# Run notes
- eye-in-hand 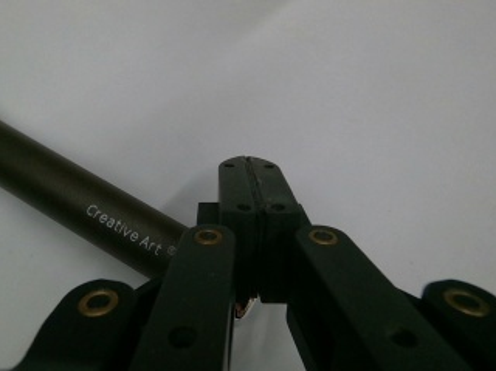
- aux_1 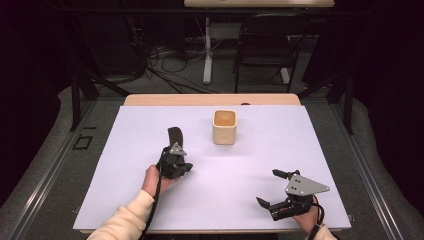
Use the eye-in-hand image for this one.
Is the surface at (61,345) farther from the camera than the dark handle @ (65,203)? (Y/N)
N
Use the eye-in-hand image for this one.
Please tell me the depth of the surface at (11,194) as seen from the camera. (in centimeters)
10.6
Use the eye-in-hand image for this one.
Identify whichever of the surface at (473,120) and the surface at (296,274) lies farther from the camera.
surface at (473,120)
